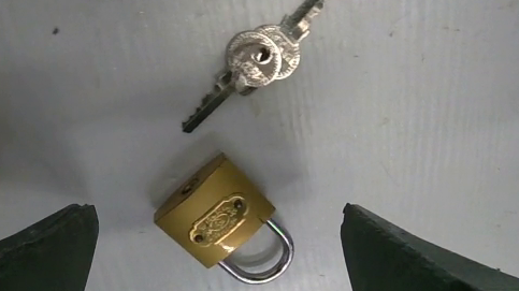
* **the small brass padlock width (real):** 3.5 cm.
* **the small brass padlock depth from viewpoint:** 15.7 cm.
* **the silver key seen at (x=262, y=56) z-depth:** 14.8 cm.
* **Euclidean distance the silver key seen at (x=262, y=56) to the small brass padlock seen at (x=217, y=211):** 5.8 cm.
